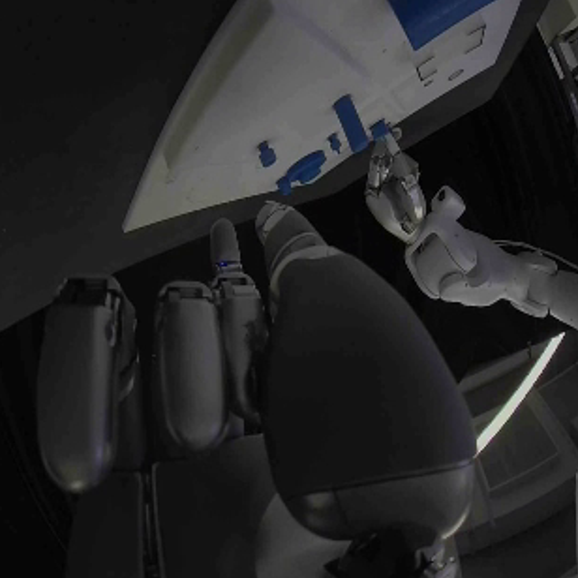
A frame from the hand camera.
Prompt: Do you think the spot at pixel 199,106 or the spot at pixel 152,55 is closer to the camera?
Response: the spot at pixel 152,55

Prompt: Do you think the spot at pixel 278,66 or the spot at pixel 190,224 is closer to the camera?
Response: the spot at pixel 278,66

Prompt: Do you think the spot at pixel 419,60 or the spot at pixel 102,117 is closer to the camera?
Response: the spot at pixel 102,117

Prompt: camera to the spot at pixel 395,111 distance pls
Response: 30.1 cm

